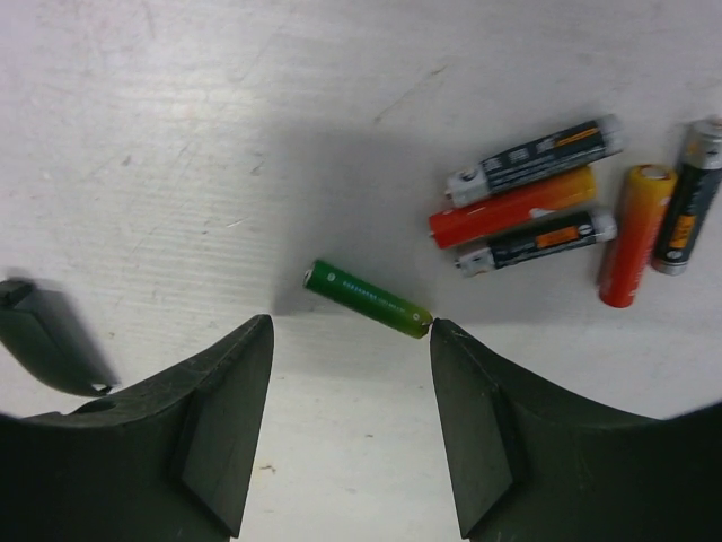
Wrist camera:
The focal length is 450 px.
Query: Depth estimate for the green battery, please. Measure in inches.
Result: 5.6 inches.
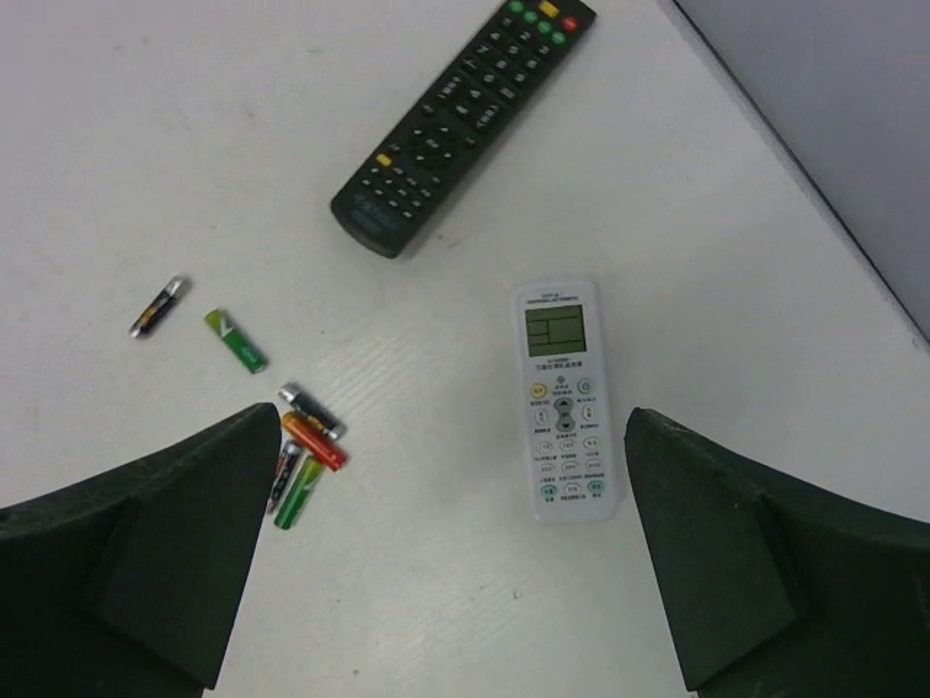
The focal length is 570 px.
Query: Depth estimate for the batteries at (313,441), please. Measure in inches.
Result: 12.5 inches.
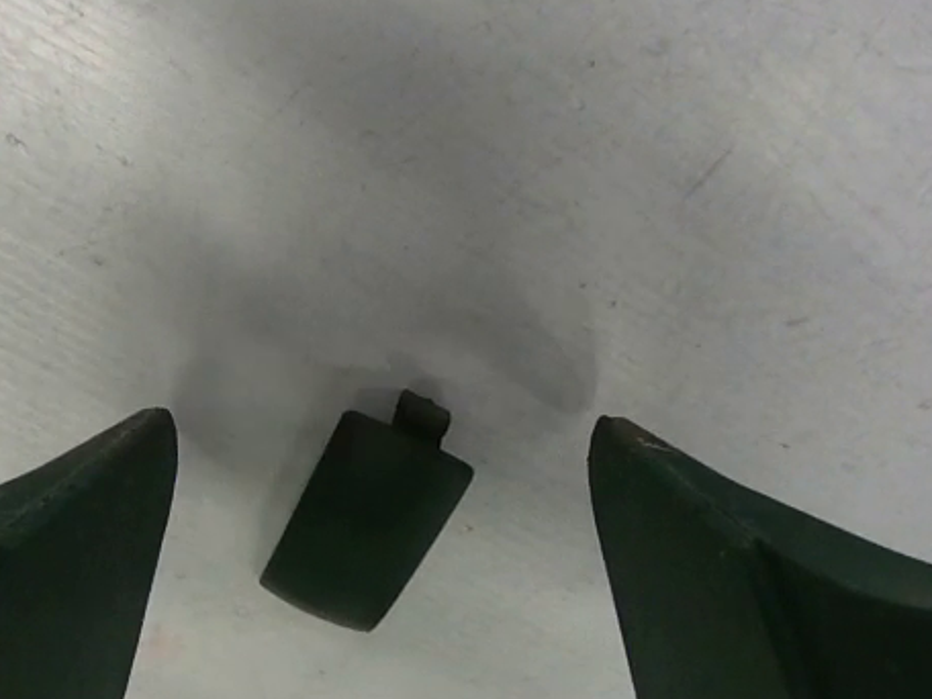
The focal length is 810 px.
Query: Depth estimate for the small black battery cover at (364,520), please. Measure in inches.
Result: 6.1 inches.
